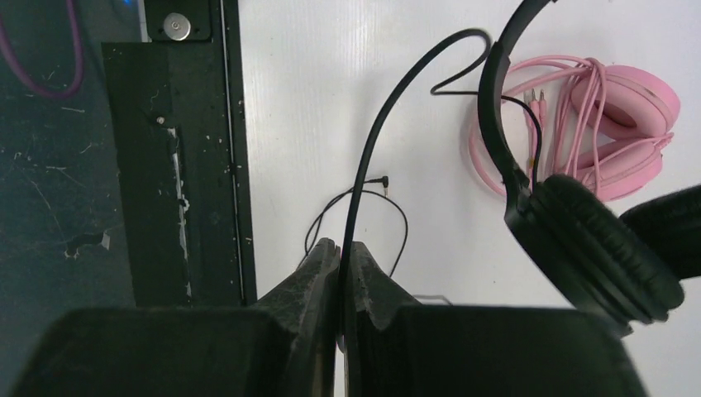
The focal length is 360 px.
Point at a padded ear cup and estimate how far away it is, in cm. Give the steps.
Position in the image: (631, 275)
Opposite edges: (582, 273), (626, 227)
Size in pixels = √((626 − 582)² + (273 − 227)²) = 64 px
True size ≈ 2.4 cm
Depth = focal length × true size / size in pixels = 360 × 2.4 / 64 = 13.5 cm
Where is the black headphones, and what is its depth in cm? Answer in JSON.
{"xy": [614, 260], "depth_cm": 13.4}
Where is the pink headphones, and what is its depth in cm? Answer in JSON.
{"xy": [634, 119], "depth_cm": 38.5}
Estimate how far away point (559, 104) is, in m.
0.453
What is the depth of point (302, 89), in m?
0.430
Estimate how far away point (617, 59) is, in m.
0.454
